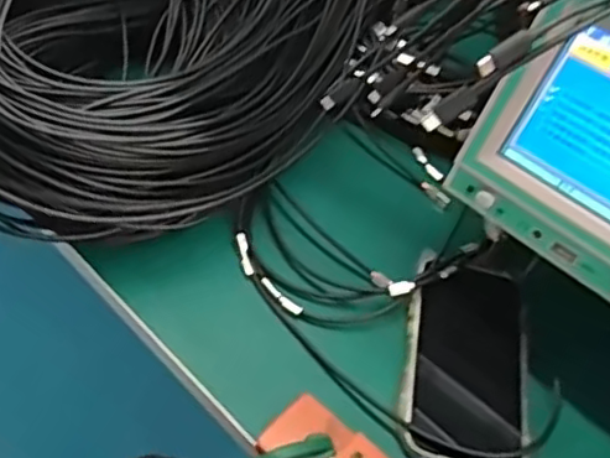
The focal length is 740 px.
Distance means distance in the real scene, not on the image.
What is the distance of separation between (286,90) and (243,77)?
3.7cm

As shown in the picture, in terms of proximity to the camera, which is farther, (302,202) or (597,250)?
(302,202)

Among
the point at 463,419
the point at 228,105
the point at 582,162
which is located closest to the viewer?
the point at 582,162

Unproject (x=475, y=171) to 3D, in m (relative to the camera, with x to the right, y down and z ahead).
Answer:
(0.105, -0.037, 0.472)

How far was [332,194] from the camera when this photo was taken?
0.615 meters

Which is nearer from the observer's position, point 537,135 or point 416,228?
point 537,135

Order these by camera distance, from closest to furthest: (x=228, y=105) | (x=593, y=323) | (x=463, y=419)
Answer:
(x=228, y=105), (x=593, y=323), (x=463, y=419)

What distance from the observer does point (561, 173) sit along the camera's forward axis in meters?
0.449

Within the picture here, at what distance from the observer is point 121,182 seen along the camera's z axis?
483mm

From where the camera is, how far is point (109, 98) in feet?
1.589

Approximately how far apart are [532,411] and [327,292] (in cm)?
14.7

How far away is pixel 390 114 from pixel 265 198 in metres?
0.147

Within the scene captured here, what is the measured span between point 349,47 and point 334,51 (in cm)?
1.4

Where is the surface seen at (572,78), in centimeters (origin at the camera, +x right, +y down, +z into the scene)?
(14.6, -8.4, 42.2)

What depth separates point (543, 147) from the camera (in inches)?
17.64

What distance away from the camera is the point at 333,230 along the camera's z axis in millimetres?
611

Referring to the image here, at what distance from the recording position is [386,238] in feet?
1.989

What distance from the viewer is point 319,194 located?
2.017 feet

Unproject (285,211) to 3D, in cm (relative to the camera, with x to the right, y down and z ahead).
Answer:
(-1.6, -1.4, 57.4)

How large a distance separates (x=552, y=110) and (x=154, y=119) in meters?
0.247

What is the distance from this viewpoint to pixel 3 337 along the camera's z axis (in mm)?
1101

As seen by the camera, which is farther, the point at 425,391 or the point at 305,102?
the point at 425,391

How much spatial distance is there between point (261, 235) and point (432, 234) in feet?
0.459
